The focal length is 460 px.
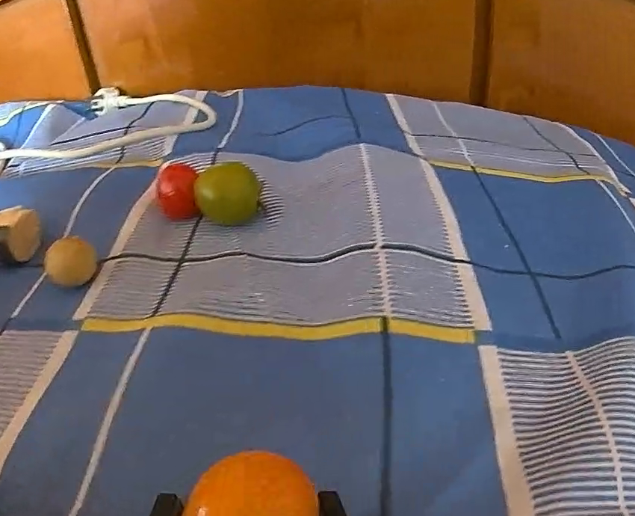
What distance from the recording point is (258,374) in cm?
15.6

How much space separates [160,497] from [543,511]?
0.109 m

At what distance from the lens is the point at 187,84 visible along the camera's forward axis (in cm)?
43.9

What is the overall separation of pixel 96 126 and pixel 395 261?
288mm

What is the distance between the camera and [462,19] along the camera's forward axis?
39.5 cm

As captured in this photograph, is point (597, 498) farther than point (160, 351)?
No

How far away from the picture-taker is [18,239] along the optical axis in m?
0.214

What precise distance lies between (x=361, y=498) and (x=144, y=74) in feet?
1.477

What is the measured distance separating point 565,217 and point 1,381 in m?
0.307

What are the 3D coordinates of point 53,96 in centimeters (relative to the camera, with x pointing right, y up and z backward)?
(-27.5, 20.0, -43.1)

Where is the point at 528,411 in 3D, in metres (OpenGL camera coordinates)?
(0.074, -0.047, -0.140)

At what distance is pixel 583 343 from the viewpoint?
0.171 m

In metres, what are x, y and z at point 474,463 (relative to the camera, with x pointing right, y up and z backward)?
(0.050, -0.059, -0.125)

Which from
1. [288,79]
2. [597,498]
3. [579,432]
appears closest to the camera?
[597,498]

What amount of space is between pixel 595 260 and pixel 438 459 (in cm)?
16.0

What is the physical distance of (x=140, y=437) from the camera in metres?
0.132

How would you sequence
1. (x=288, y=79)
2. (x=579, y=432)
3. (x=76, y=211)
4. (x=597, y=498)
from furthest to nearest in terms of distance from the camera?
(x=288, y=79), (x=76, y=211), (x=579, y=432), (x=597, y=498)

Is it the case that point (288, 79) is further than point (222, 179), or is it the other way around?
point (288, 79)

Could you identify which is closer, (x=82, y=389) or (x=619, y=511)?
(x=619, y=511)

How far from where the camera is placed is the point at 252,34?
41.1 cm

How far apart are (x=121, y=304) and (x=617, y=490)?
206 millimetres

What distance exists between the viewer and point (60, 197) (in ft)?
0.875

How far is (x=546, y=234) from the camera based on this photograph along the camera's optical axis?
0.237 meters
